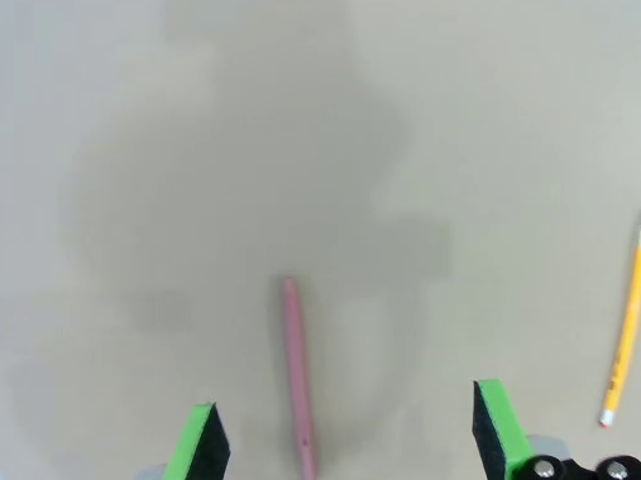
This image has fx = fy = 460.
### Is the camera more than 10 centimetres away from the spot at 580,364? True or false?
true

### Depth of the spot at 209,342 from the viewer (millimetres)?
227 millimetres

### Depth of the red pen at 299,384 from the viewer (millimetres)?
234 millimetres

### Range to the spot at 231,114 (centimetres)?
19.6 centimetres

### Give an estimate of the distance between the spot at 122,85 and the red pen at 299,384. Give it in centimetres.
17.3 centimetres

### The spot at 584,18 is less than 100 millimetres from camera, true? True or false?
false

